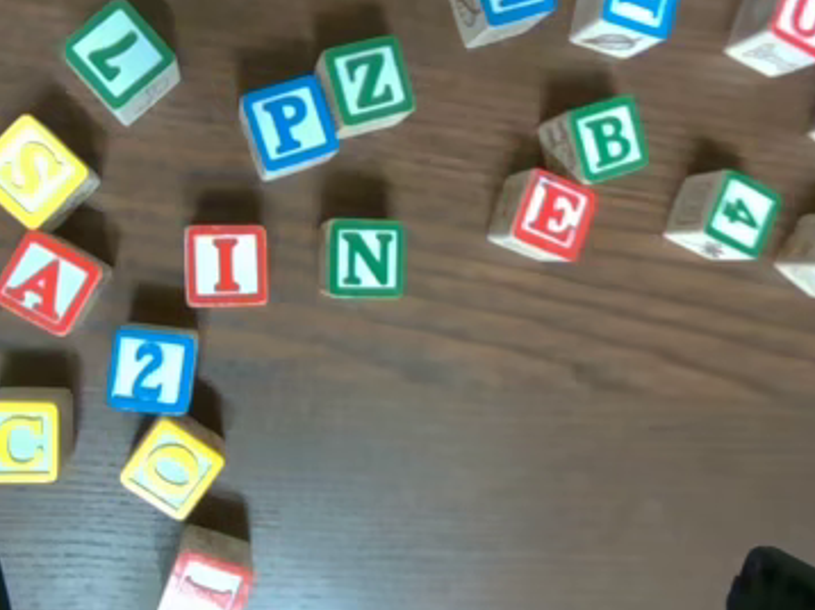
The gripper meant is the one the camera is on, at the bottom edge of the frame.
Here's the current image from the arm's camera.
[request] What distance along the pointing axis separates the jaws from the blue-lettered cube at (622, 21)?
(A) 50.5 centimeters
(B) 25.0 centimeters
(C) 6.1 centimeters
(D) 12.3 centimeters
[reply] B
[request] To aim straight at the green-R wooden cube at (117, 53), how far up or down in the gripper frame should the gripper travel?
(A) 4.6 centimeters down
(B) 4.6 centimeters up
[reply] B
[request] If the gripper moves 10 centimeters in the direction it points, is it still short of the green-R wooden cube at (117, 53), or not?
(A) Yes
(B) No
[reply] A
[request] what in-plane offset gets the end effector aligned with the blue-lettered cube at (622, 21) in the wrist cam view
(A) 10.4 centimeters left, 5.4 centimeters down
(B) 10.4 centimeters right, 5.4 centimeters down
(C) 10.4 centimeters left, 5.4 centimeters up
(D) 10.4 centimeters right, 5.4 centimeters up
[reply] D
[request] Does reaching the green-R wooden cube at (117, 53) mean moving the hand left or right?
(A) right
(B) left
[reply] B
